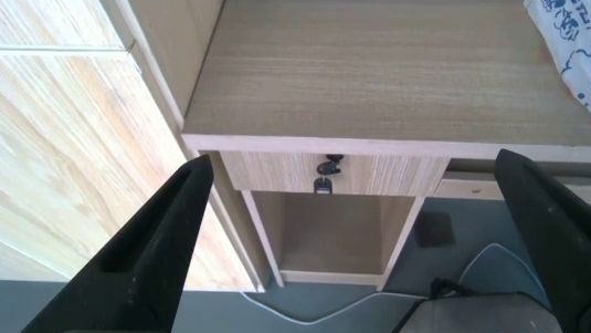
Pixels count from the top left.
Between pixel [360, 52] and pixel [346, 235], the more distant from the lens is pixel [346, 235].
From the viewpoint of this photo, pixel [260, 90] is forty-six centimetres away.
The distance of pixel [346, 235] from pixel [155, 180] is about sixty-one centimetres.
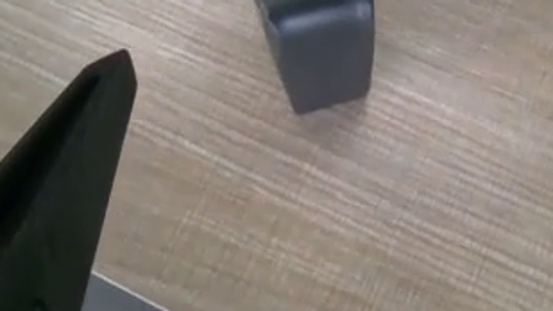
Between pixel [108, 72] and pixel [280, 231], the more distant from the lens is pixel [280, 231].
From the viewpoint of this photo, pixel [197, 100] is twenty-seven centimetres away.
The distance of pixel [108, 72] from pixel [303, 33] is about seven centimetres.
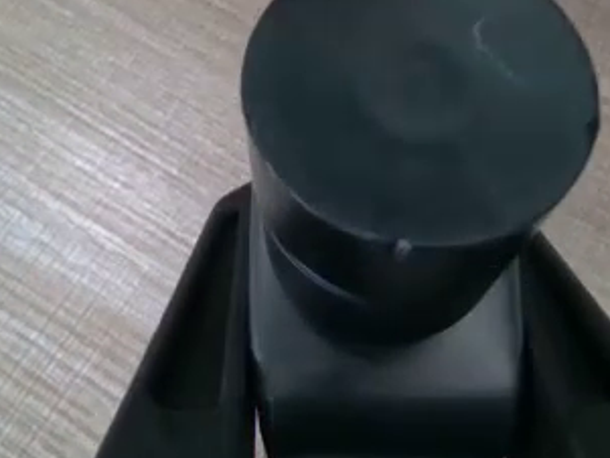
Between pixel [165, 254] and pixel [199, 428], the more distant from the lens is pixel [165, 254].
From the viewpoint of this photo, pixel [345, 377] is eight centimetres away.
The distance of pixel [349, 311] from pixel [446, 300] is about one centimetre.
